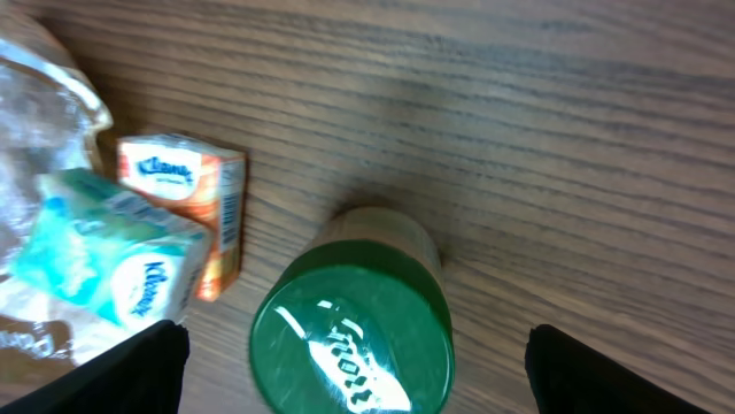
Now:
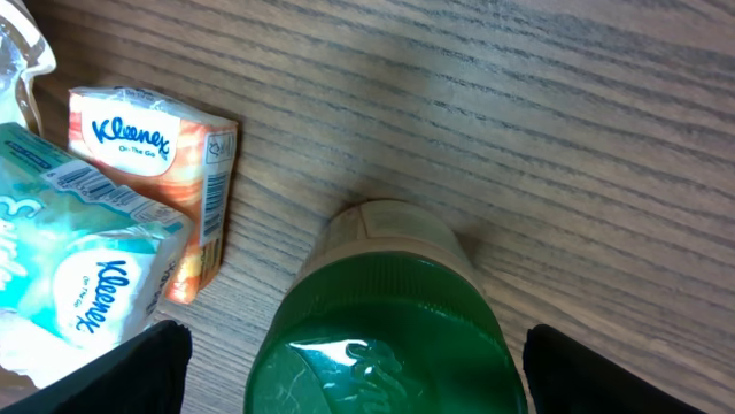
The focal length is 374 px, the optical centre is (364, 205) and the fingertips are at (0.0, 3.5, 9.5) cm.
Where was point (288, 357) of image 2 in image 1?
[276, 316]
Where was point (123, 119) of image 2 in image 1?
[159, 157]
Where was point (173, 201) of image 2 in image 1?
[198, 218]
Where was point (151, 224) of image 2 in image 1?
[181, 234]
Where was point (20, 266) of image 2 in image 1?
[89, 270]
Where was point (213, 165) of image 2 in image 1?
[226, 187]
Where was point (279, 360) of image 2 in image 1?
[270, 318]
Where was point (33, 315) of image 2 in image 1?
[100, 308]
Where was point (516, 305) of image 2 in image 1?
[489, 289]
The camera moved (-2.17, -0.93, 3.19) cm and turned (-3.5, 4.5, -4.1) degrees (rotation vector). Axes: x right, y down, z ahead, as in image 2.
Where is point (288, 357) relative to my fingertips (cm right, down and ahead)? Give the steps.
Match in image 1: (276, 316)
Lens distortion: small
Without the rotation = (276, 316) rotated by (3.5, -4.5, 4.1) degrees = (239, 286)
Disparity in y = 286 − 357 = -71 px
Pixels from centre = 286 − 205 = 81 px
Depth = (focal length × move down − pixels from centre × move ahead) ÷ disparity = (374 × (-0.93) − 81 × 3.19) ÷ (-71) = (-347.82 − 258.39) ÷ (-71) = -606.21 ÷ (-71) = 8.5 cm
Right of the camera = (x − centre x) × depth ÷ focal length = (288 − 364) × 8.5 ÷ 374 = -1.7 cm
Down from the camera = (y − centre y) × depth ÷ focal length = (357 − 205) × 8.5 ÷ 374 = 3.5 cm
From the fingertips = (right, down, depth) − fingertips = (-1.7, 3.5, 8.5) − (0.0, 3.5, 9.5) = (-1.7, 0.0, -1.0) cm
Between the fingers? yes
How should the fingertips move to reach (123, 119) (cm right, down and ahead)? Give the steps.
Match in image 1: (159, 157)
Lens distortion: small
Without the rotation = (159, 157) rotated by (3.5, -4.5, 4.1) degrees = (122, 114)
Disparity in y = 114 − 119 = -5 px, too small to triangulate
Depth by eye ≈ 13.2 cm
Right of the camera = (x − centre x) × depth ÷ focal length = (123 − 364) × 13.2 ÷ 374 = -8.5 cm
Down from the camera = (y − centre y) × depth ÷ focal length = (119 − 205) × 13.2 ÷ 374 = -3.0 cm
From the fingertips = (right, down, depth) − fingertips = (-8.5, -3.0, 13.2) − (0.0, 3.5, 9.5) = (-8.5, -6.5, 3.7) cm
Between the fingers? no
